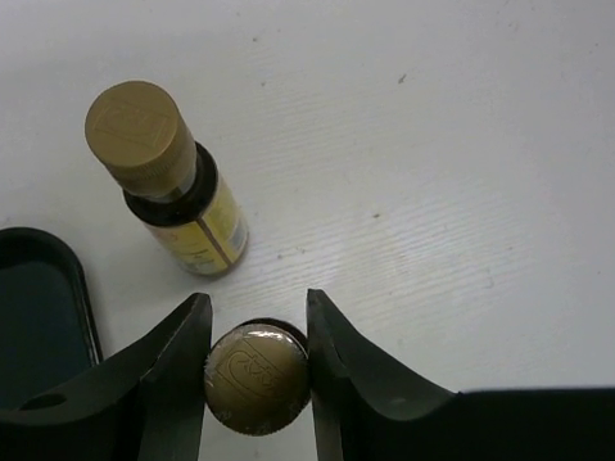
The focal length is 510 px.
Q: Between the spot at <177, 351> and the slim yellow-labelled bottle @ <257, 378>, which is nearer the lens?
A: The spot at <177, 351>
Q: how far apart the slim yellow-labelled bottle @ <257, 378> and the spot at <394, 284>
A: Around 17.5 cm
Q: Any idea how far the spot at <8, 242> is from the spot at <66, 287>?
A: Around 3.9 cm
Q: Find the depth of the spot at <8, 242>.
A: Around 26.4 cm
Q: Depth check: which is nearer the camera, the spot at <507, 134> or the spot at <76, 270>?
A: The spot at <76, 270>
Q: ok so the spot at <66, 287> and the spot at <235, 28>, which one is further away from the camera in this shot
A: The spot at <235, 28>
